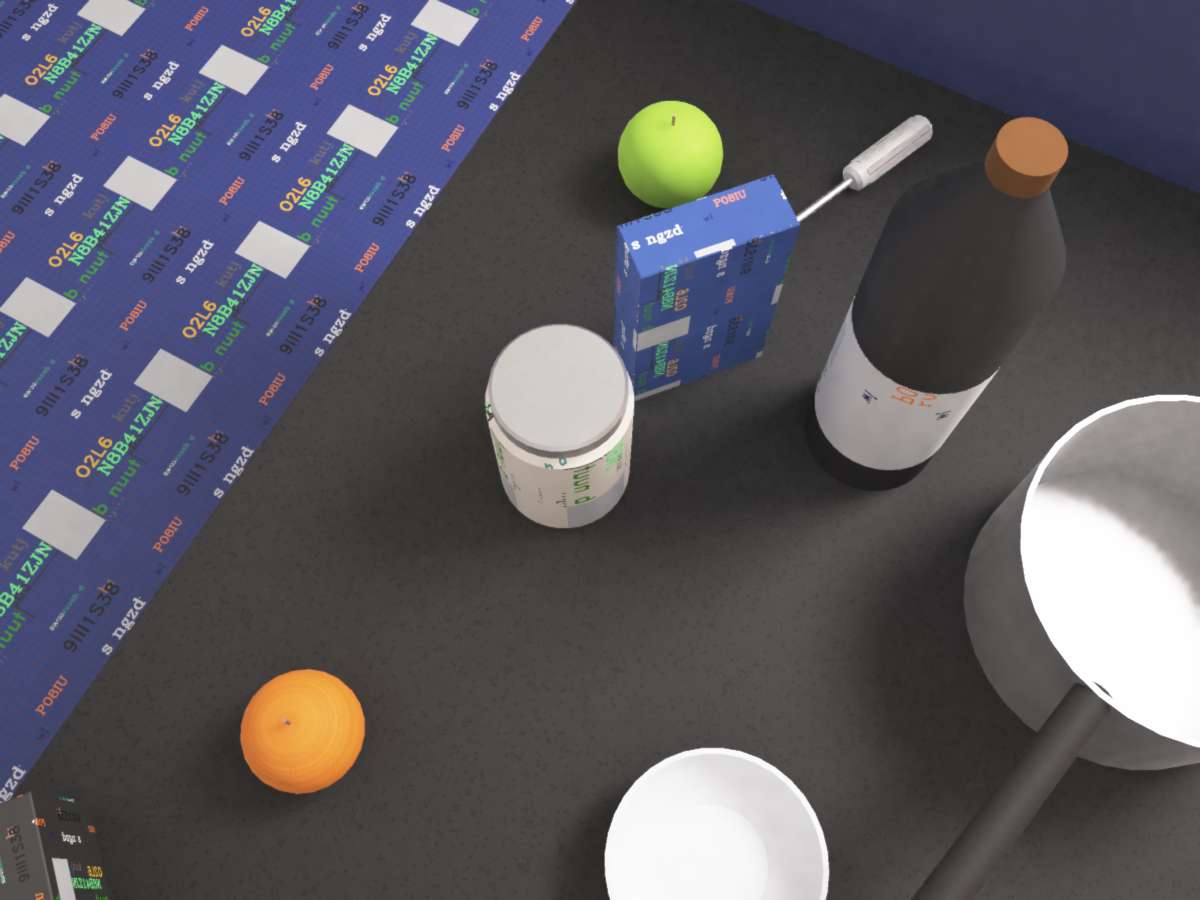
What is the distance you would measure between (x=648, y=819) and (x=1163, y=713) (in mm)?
323

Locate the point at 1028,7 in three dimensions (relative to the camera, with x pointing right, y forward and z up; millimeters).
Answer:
(314, 831, 325)

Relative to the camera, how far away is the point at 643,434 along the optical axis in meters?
0.767

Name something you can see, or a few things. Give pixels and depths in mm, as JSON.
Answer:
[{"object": "jar", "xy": [561, 424], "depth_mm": 623}, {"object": "screwdriver", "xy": [878, 159], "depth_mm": 825}]

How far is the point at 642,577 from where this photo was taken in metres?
0.730

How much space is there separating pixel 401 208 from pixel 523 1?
433 millimetres

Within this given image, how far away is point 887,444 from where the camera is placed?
0.678m

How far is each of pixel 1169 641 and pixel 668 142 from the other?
45.7 cm

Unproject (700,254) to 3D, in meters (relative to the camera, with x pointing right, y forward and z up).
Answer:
(0.056, 0.627, 0.108)

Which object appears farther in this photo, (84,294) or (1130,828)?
(84,294)

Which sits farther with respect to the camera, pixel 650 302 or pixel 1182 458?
pixel 1182 458

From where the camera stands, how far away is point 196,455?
155.4cm

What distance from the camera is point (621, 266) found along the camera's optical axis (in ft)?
2.159

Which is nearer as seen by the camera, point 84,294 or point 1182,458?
point 1182,458

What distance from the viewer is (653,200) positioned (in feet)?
2.625

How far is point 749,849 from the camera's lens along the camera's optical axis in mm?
665

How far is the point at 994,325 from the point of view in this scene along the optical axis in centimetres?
53.6

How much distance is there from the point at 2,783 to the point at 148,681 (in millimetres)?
866
